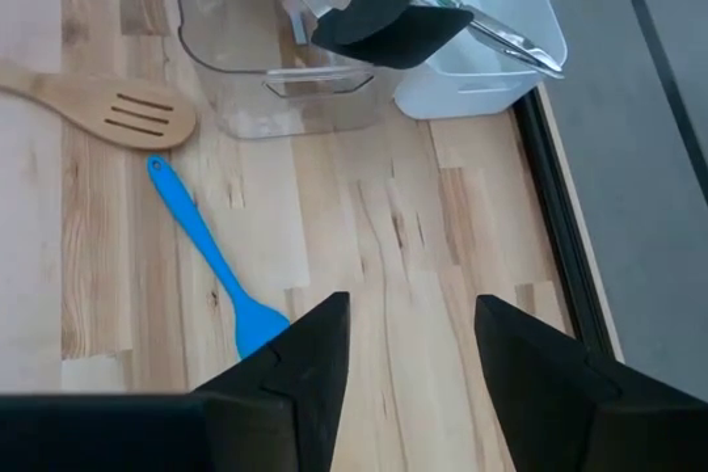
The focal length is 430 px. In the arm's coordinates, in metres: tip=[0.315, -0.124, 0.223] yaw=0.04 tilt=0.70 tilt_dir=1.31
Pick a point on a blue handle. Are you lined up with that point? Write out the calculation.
Blue handle: pixel (261, 323)
Going straight down, the gripper lands at: (313, 350)
Gap right in the image: about -0.041 m
Gap up in the image: about 0.020 m
Image right, in the arm's axes = (cos(yaw), sin(yaw)) = (cos(0.04), sin(0.04)) = (0.999, 0.040)
Image up, in the arm's axes = (-sin(yaw), cos(yaw)) = (-0.040, 0.999)
Move = gap right * image right + gap up * image up = -0.041 * (0.999, 0.040) + 0.020 * (-0.040, 0.999) = (-0.042, 0.018) m
Target = tip + move = (0.315, -0.124) + (-0.042, 0.018) = (0.273, -0.106) m
Length of the move = sqrt((-0.042)^2 + 0.018^2) = 0.046 m
Lined up (within 0.02 m)? 0.046 >= 0.02, so no
